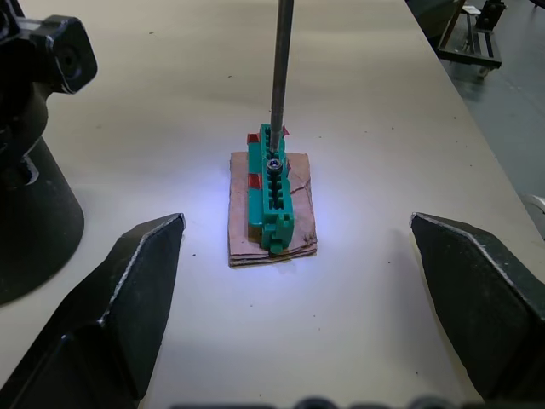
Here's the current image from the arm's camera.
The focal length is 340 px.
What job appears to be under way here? It looks like a thin metal tool is being used on a screw in the green plastic part.
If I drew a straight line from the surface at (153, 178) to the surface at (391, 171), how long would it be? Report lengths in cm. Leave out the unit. 9.1
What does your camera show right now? My camera shows a teal-green plastic part on brown cardboard on a pale table, with a thin metal rod touching down on it between my open gripper fingers.
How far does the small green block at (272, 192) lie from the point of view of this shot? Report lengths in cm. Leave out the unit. 10.4
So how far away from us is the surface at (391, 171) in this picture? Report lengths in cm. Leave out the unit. 13.0
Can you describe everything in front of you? A teal-green plastic part with red pieces on its side sits on a small stack of brown cardboard on a pale tabletop, with a thin metal rod reaching down to it. My two dark gripper fingers are at the left and right edges, and a black cylindrical object stands at the far left. Beyond the table's edge, a grey floor and a dark wheeled frame are partly visible.
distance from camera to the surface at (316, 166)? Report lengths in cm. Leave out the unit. 13.0
